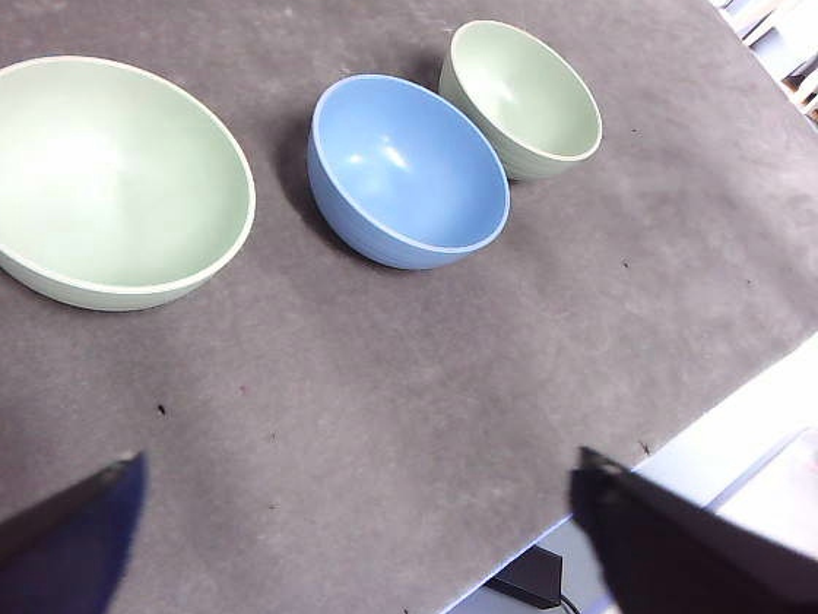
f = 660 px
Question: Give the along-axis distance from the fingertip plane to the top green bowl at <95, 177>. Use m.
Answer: 0.257 meters.

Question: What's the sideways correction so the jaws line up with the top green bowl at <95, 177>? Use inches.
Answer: Left: 5.7 inches.

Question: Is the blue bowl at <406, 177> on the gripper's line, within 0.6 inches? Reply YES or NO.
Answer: NO.

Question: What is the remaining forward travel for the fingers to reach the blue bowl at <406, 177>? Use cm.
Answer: 36.2 centimeters.

